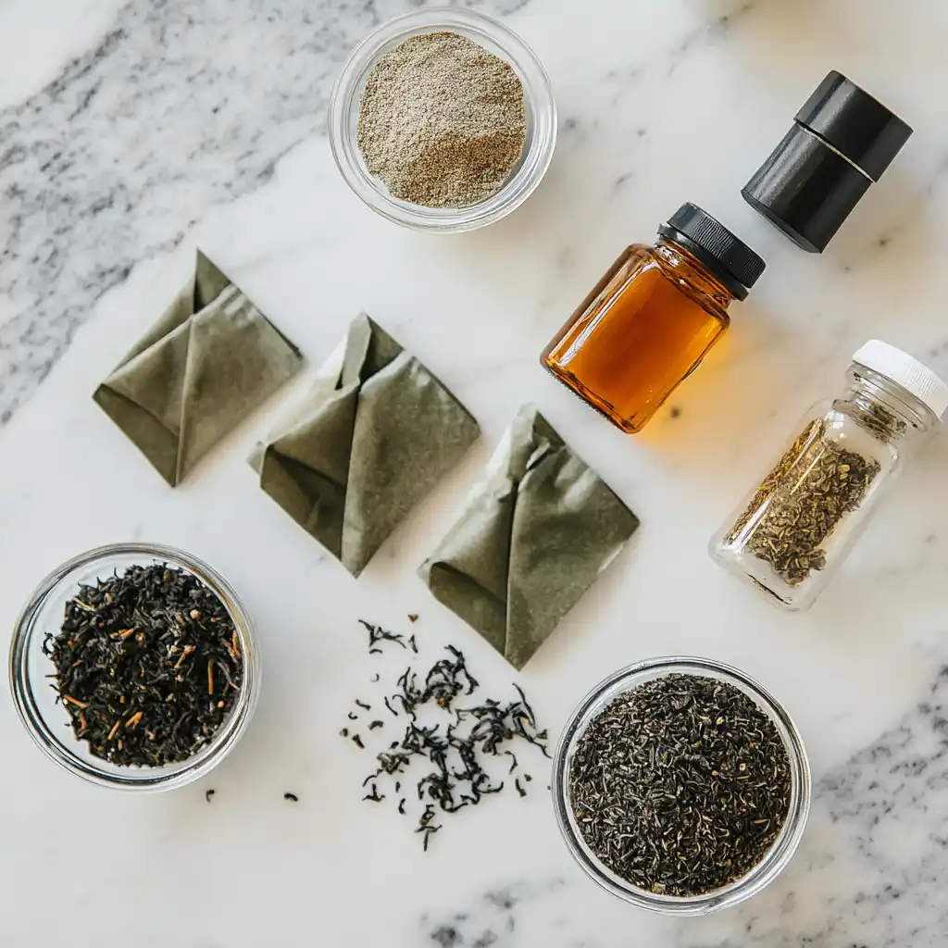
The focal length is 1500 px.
What depth does the camera see the glass bowl of beige powder at x=442, y=119 at? Answer in a sentence. Answer: Seen from the camera, the glass bowl of beige powder at x=442, y=119 lies at a depth of 47.3 centimetres.
Can I get the width of the amber glass bottle? Answer in a sentence. Answer: In reality, the amber glass bottle is 4.0 centimetres wide.
How wide must the gripper open to fit around the black cylindrical container? Answer in a sentence. Answer: The true width of the black cylindrical container is 3.0 centimetres.
Is the glass bowl of green tea leaves at x=680, y=786 small enough across to fit a 3 centimetres opening? True or false? Answer: false
How much is the width of the green cloth tea bag at x=527, y=541? Answer in a sentence. Answer: The green cloth tea bag at x=527, y=541 is approximately 4.9 centimetres in width.
Across, is the glass bowl of beige powder at x=442, y=119 bigger than 5.4 centimetres? True or false? Answer: true
